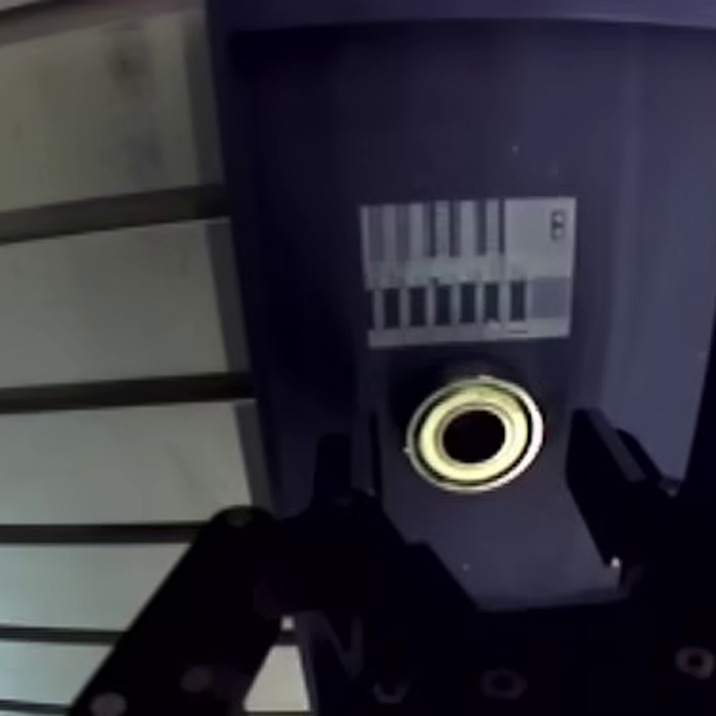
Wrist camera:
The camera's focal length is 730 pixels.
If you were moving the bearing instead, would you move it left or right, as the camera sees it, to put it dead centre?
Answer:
left
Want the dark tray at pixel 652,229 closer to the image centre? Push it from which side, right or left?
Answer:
right
